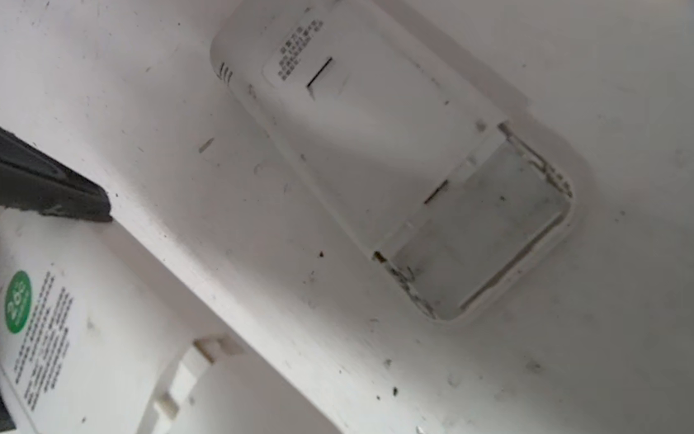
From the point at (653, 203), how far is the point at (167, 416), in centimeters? 13.2 centimeters
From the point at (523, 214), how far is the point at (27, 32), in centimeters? 26.8 centimeters
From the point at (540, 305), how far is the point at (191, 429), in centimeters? 10.9 centimeters
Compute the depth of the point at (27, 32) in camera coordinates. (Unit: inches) 11.0 inches
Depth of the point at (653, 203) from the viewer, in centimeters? 16.0 centimeters
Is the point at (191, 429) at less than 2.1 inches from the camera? No
